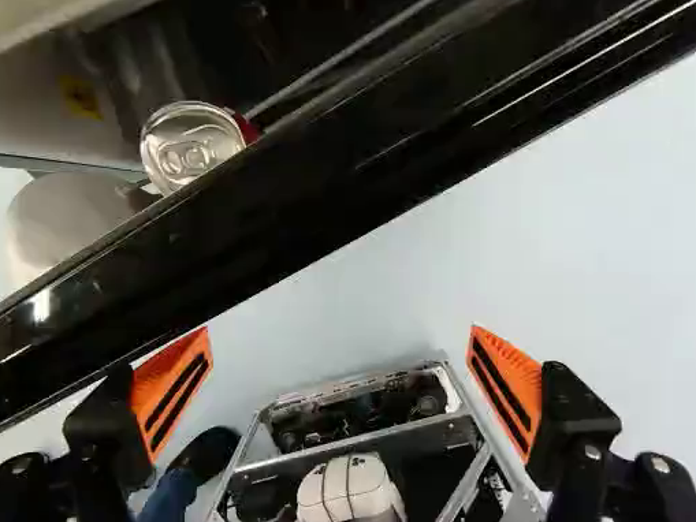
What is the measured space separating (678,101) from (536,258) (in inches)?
20.07

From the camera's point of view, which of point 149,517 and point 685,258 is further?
point 685,258

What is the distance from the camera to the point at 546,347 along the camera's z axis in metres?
0.93

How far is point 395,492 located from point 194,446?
0.69 meters

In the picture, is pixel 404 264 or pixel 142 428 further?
pixel 404 264

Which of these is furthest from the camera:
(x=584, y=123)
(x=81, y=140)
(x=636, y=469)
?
(x=584, y=123)

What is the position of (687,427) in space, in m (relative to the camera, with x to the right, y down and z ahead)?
(1.005, 0.493, 0.966)

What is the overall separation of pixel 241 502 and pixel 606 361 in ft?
3.29

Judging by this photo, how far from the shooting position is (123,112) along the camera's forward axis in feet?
0.86

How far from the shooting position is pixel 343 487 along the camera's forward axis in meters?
0.54

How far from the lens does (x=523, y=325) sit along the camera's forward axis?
3.013 ft

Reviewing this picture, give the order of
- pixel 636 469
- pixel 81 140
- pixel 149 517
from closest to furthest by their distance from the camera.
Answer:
pixel 636 469, pixel 81 140, pixel 149 517

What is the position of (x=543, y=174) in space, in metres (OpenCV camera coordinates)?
(0.501, -0.223, 0.857)

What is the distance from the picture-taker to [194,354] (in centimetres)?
16.3

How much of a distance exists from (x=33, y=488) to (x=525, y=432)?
0.550ft

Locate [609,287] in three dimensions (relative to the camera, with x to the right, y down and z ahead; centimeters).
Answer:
(70.5, 7.2, 90.2)

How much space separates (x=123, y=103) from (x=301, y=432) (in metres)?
0.84

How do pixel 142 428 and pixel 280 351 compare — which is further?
pixel 280 351

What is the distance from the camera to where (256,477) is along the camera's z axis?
0.65m

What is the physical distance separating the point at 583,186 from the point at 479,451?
0.71 m

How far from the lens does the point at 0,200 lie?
34.81 inches

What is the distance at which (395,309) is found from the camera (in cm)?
91.5

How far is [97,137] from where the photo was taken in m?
0.24
